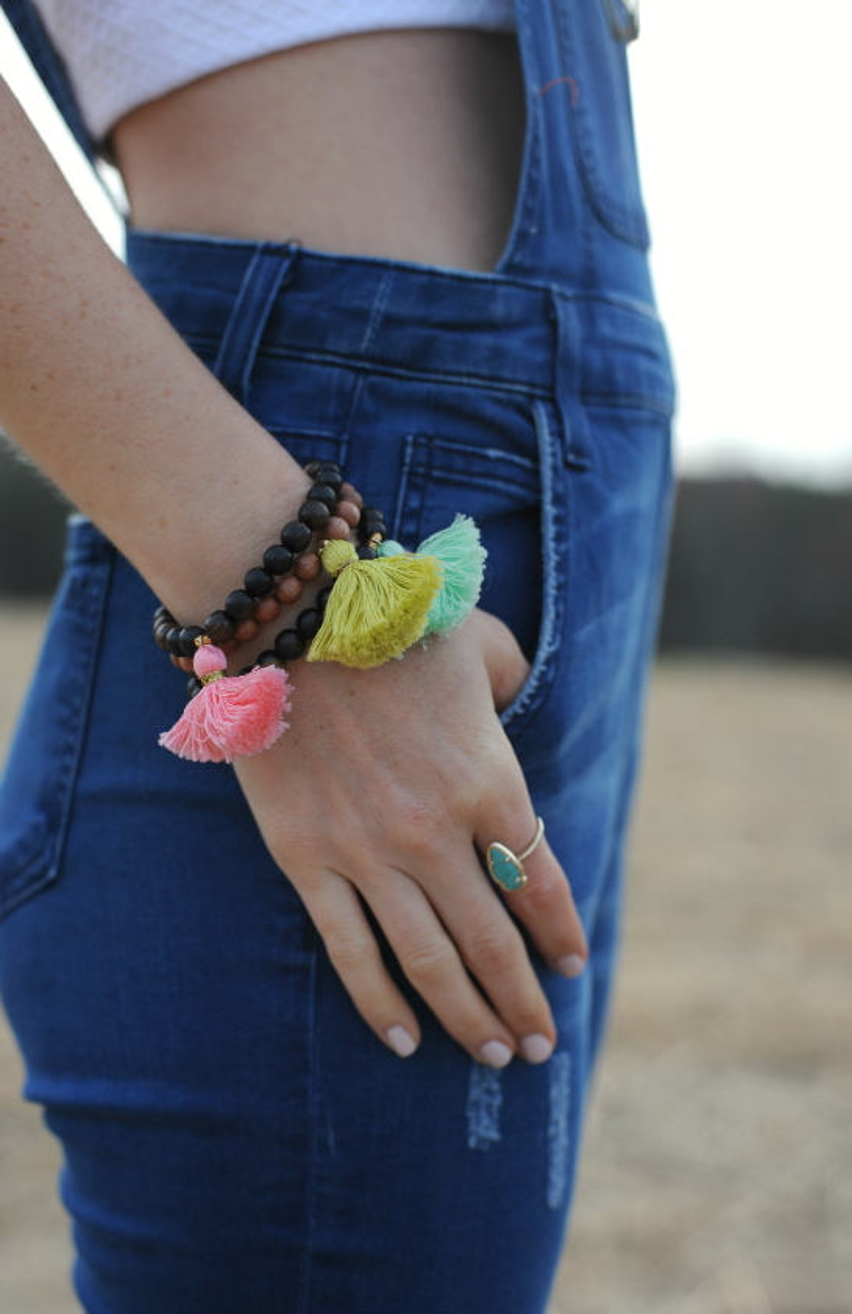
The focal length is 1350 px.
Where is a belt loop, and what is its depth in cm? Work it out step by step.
Position in the image: (570, 381)
Edge pixels: (562, 294), (578, 468)
Span in pixels = sqrt((578 - 562)**2 + (468 - 294)**2) = 175 px
Real span ~ 5.1 cm
Depth = focal length * real span / span in pixels = 1350 * 5.1 / 175 = 39.3 cm
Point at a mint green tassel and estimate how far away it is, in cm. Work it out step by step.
Position in the image: (454, 571)
Edge pixels: (448, 632), (456, 517)
Span in pixels = sqrt((456 - 448)**2 + (632 - 517)**2) = 115 px
Real span ~ 3.0 cm
Depth = focal length * real span / span in pixels = 1350 * 3.0 / 115 = 35.2 cm
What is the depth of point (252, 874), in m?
0.37
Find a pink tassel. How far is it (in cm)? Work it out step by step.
Position in the image: (230, 712)
Edge pixels: (170, 749), (286, 676)
Span in pixels = sqrt((286 - 170)**2 + (749 - 676)**2) = 137 px
Real span ~ 3.4 cm
Depth = focal length * real span / span in pixels = 1350 * 3.4 / 137 = 33.5 cm
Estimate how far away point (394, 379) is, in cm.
37.8
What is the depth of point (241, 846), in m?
0.37
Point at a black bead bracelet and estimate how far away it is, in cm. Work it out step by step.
Position in the image: (267, 582)
Edge pixels: (189, 679), (358, 495)
Span in pixels = sqrt((358 - 189)**2 + (679 - 495)**2) = 250 px
Real span ~ 6.4 cm
Depth = focal length * real span / span in pixels = 1350 * 6.4 / 250 = 34.6 cm
